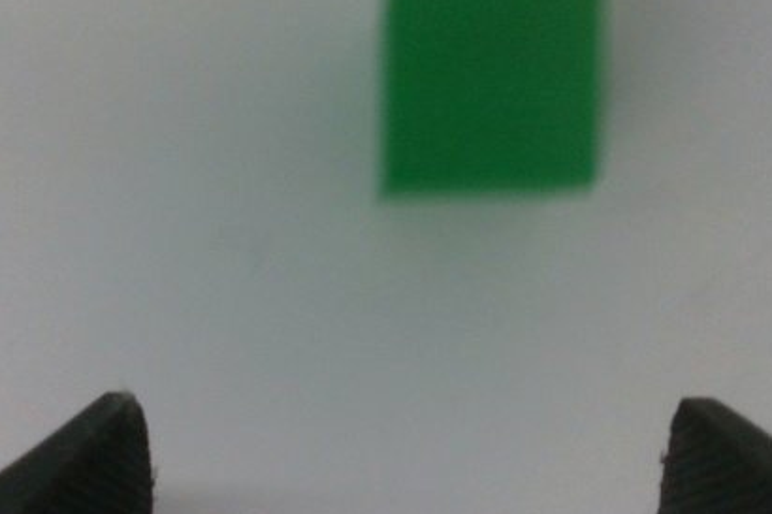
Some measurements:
Question: would 50 millimetres of forward travel leave the gripper short of the green cube
A: No B: Yes
Answer: B

Question: How far is the green cube laterally from where the fingertips are?
A: right: 24 millimetres B: left: 24 millimetres
Answer: A

Question: wrist view, fingers at the green cube, up or down?
A: up B: down
Answer: A

